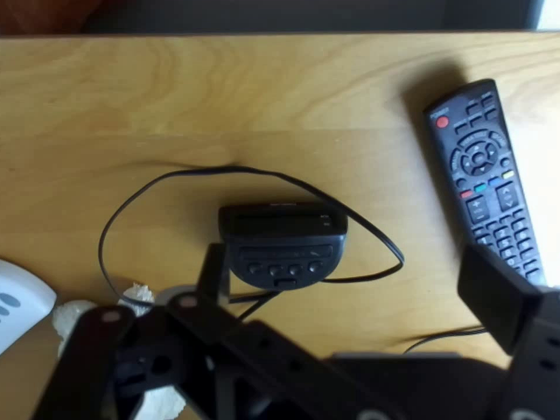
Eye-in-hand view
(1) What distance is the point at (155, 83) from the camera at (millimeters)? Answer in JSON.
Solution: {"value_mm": 288}
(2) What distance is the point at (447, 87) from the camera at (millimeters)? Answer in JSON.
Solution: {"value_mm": 311}
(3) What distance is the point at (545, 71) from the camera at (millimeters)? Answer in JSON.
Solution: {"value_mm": 313}
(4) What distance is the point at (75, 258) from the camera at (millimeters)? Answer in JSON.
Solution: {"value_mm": 343}
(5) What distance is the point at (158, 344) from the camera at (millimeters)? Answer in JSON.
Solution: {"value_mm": 110}
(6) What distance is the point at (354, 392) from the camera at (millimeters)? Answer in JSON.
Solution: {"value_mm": 75}
